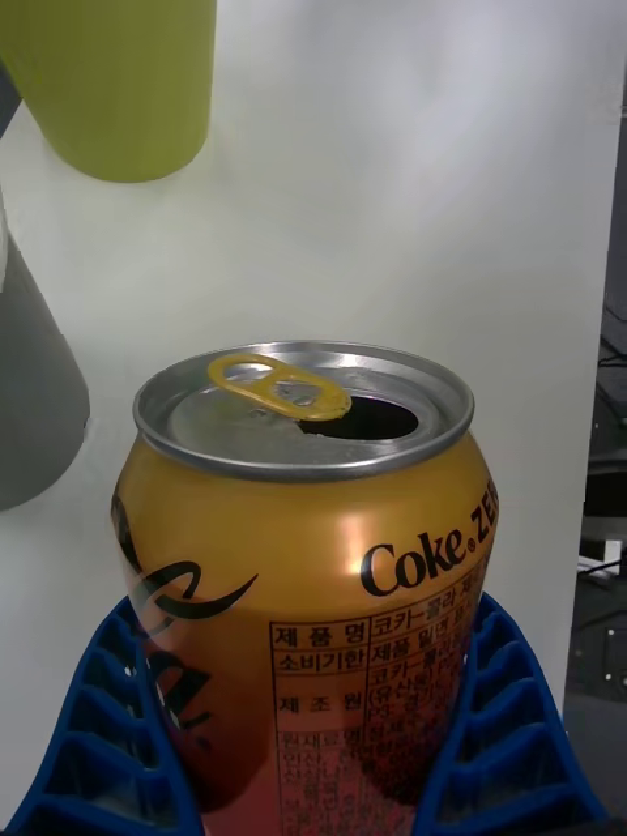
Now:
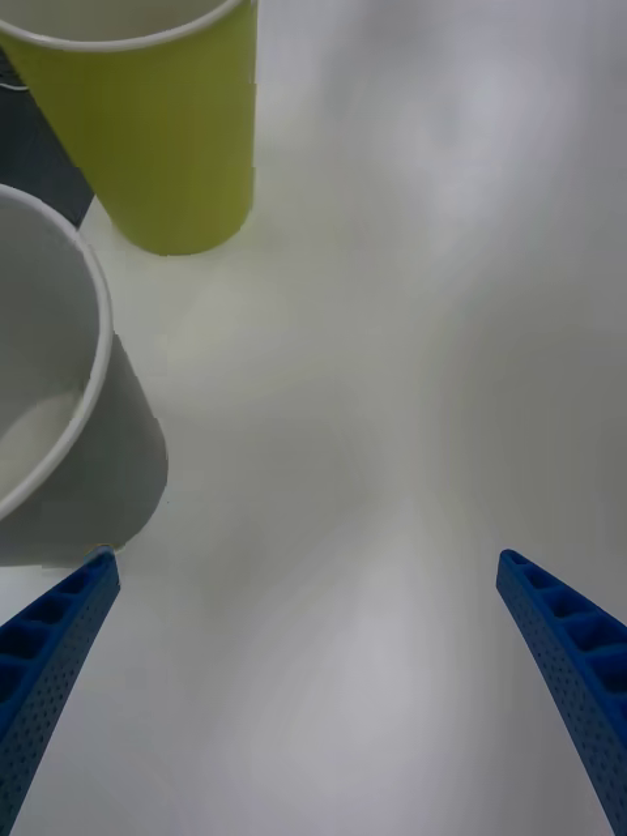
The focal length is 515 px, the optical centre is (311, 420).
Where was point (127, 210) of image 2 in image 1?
[58, 122]
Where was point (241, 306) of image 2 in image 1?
[184, 249]
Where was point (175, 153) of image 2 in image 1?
[116, 61]
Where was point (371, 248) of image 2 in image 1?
[332, 202]
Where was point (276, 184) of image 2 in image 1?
[235, 116]
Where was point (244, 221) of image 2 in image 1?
[196, 153]
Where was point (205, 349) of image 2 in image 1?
[141, 293]
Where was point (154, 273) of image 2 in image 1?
[89, 200]
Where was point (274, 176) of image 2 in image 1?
[235, 106]
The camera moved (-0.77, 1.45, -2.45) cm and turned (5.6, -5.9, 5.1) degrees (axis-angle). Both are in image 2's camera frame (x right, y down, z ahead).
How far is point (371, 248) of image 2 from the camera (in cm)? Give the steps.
In image 1: (332, 202)
Lens distortion: small
Corrected for the turn = (332, 202) rotated by (-5.6, 5.9, -5.1) degrees = (367, 254)
Shift in y = 254 - 248 = 6 px, too small to triangulate
Depth by eye: about 55.0 cm
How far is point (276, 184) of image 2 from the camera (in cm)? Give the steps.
In image 1: (235, 116)
Lens distortion: small
Corrected for the turn = (235, 116) rotated by (-5.6, 5.9, -5.1) degrees = (268, 188)
Shift in x = 268 - 276 = -8 px, too small to triangulate
Depth by eye: about 57.8 cm
